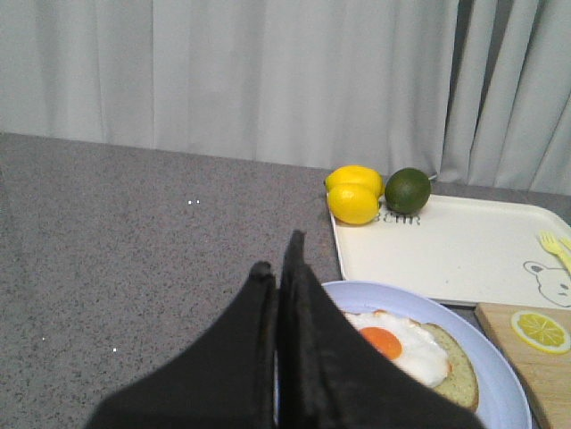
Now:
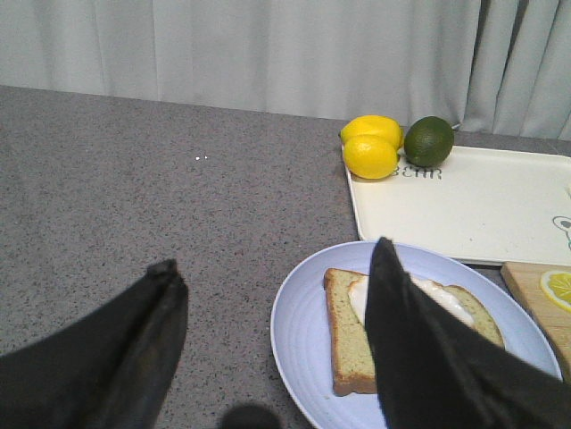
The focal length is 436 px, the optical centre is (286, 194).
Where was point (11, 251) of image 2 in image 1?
[8, 287]
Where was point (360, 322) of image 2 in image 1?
hidden
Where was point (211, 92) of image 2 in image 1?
[205, 141]
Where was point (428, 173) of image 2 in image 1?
[407, 220]
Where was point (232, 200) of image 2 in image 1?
[222, 242]
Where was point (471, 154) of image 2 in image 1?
[448, 202]
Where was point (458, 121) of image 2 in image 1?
[435, 173]
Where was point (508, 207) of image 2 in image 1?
[482, 252]
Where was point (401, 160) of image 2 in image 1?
[382, 207]
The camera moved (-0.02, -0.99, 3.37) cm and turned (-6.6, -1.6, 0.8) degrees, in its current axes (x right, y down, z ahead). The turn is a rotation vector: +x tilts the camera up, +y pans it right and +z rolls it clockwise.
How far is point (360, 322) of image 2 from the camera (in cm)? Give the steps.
In image 1: hidden, so can't triangulate
Depth by eye ~ 36.3 cm
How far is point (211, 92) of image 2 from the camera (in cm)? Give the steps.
In image 1: (205, 141)
Lens distortion: small
With the camera's turn undone = (205, 141) rotated by (6.6, 1.6, -0.8) degrees = (215, 91)
Parallax in x = 215 - 211 = 4 px, too small to triangulate
Depth by eye ~ 75.3 cm
